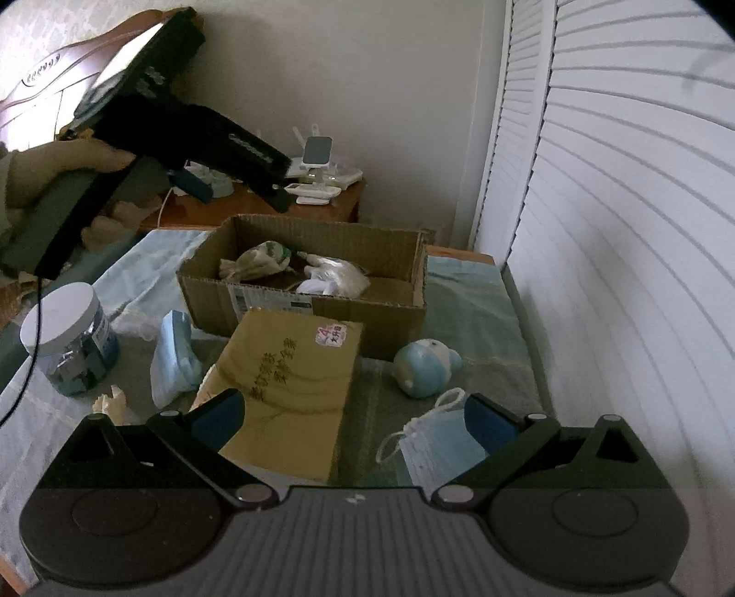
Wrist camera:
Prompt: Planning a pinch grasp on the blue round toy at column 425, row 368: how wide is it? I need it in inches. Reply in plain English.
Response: The physical width of the blue round toy at column 425, row 368 comes out to 1.9 in.

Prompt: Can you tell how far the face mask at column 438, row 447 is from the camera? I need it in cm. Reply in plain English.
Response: The z-distance from the camera to the face mask at column 438, row 447 is 17.3 cm.

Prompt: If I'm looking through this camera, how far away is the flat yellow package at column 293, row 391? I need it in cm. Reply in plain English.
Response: In camera coordinates, the flat yellow package at column 293, row 391 has a depth of 20.3 cm.

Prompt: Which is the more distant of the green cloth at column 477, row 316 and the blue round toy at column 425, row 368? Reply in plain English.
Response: Given the green cloth at column 477, row 316 and the blue round toy at column 425, row 368, the farther one from the lens is the green cloth.

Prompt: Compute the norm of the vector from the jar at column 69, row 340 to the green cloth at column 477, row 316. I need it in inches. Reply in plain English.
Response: The jar at column 69, row 340 and the green cloth at column 477, row 316 sit about 16.0 in from each other.

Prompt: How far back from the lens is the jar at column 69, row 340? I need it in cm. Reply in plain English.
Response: The jar at column 69, row 340 appears at a camera distance of 21.8 cm.

